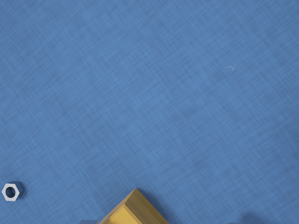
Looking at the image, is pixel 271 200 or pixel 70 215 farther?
pixel 70 215

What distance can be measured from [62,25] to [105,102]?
66 mm

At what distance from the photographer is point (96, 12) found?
0.609 feet

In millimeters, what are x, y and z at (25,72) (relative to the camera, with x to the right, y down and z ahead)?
(-94, -30, 196)

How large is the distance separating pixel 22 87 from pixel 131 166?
0.102 m

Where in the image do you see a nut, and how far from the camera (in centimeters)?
(9,192), 19.8 centimeters

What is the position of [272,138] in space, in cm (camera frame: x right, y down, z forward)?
(8.0, 1.7, 16.7)

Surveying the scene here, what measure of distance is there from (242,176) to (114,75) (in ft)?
0.364

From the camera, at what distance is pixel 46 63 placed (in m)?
0.193

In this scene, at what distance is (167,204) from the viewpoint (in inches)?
7.09

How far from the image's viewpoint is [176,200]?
0.179 m

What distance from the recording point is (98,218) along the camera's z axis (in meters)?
0.189

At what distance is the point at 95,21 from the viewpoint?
0.186m

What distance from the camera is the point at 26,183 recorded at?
198 mm

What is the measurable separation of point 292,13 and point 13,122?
0.689 ft

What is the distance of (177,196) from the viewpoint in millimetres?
179
